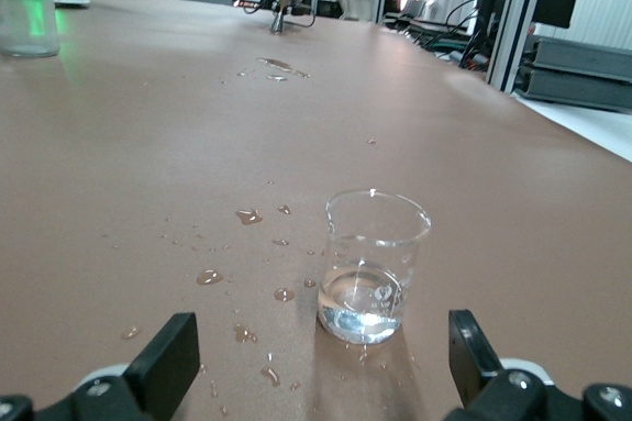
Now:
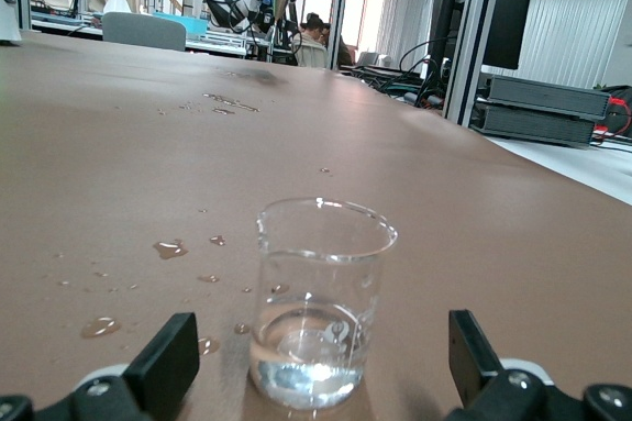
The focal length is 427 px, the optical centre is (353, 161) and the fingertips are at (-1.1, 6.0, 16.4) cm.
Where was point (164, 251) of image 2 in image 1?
[244, 217]
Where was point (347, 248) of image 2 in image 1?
[391, 234]
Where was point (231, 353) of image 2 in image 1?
[303, 301]
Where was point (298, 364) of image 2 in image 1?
[351, 311]
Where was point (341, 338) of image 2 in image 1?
[386, 297]
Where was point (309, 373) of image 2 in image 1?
[361, 319]
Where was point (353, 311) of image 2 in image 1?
[395, 276]
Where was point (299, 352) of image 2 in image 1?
[352, 303]
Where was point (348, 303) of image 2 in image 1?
[392, 269]
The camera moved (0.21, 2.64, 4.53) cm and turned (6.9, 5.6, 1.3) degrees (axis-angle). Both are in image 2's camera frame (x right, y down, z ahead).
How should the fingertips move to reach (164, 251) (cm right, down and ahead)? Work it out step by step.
Same point in image 1: (244, 217)
Lens distortion: small
With the camera's turn undone = (244, 217) rotated by (-6.9, -5.6, -1.3) degrees = (197, 276)
Shift in x = 197 − 164 = 33 px
Pixels from centre = 197 − 353 = -156 px
Depth = (focal length × move right − pixels from centre × move ahead) / shift = (427 × 0.21 − (-156) × 4.53) / 33 = (89.67 − (-706.68)) / 33 = 796.35 / 33 = 24.1 cm
Right of the camera = (x − centre x) × depth / focal length = (164 − 353) × 24.1 / 427 = -10.7 cm
Down from the camera = (y − centre y) × depth / focal length = (251 − 161) × 24.1 / 427 = 5.1 cm
From the fingertips = (right, down, depth) − fingertips = (-10.7, 5.1, 24.1) − (-1.1, 6.0, 16.4) = (-9.6, -0.9, 7.7) cm
Between the fingers? no
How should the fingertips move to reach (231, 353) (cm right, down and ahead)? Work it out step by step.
Same point in image 1: (303, 301)
Lens distortion: small
With the camera's turn undone = (303, 301) rotated by (-6.9, -5.6, -1.3) degrees = (260, 365)
Shift in x = 260 − 231 = 29 px
Pixels from centre = 260 − 353 = -93 px
Depth = (focal length × move right − pixels from centre × move ahead) / shift = (427 × 0.21 − (-93) × 4.53) / 29 = (89.67 − (-421.29)) / 29 = 510.96 / 29 = 17.6 cm
Right of the camera = (x − centre x) × depth / focal length = (231 − 353) × 17.6 / 427 = -5.0 cm
Down from the camera = (y − centre y) × depth / focal length = (353 − 161) × 17.6 / 427 = 7.9 cm
From the fingertips = (right, down, depth) − fingertips = (-5.0, 7.9, 17.6) − (-1.1, 6.0, 16.4) = (-3.9, 1.9, 1.2) cm
Between the fingers? no
